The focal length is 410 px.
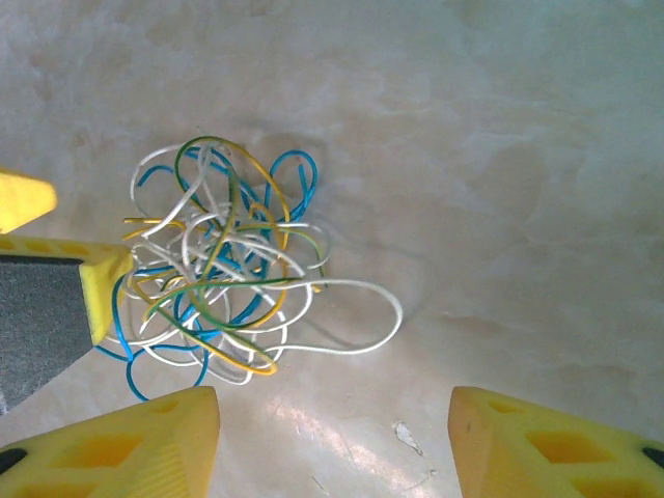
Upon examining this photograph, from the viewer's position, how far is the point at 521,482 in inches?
2.43

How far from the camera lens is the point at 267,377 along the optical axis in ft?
0.57

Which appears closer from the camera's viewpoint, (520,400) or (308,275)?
(520,400)

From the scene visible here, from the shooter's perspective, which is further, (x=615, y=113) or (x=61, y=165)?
(x=61, y=165)

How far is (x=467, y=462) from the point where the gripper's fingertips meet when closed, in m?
0.03

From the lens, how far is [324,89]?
17.6 centimetres

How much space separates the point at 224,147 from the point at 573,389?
0.17 metres

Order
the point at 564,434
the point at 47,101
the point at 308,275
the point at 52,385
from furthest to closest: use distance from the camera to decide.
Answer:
the point at 47,101
the point at 52,385
the point at 308,275
the point at 564,434

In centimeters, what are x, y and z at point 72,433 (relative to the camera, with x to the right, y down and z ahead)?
(-4.4, 3.1, 6.9)

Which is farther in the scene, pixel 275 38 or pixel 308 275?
pixel 275 38

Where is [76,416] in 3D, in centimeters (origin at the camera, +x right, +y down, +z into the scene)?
(-14.5, 9.3, 22.9)

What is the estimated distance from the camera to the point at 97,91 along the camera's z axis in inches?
9.93

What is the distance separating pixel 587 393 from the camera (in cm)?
12.2

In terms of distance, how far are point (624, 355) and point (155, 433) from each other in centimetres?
12.7

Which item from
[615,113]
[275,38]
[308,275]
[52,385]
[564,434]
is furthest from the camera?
[52,385]

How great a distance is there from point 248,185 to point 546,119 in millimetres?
124

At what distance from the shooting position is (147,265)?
0.675 feet

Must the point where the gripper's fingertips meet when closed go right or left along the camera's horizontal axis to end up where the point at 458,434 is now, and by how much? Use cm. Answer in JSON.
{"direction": "right", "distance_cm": 2.7}

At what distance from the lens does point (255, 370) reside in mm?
165

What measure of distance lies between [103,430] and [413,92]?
0.15m

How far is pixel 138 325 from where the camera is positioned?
0.21m

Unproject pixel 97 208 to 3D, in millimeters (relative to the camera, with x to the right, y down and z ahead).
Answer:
(-139, -27, 240)

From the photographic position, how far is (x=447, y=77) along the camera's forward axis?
0.15 metres

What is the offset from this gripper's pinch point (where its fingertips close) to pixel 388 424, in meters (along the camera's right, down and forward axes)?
(0.020, 0.027, 0.055)

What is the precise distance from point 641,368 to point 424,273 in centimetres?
6.9

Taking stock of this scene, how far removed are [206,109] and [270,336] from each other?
120mm

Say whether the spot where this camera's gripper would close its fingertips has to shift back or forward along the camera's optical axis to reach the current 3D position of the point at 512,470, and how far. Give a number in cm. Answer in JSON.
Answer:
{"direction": "back", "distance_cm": 2.9}
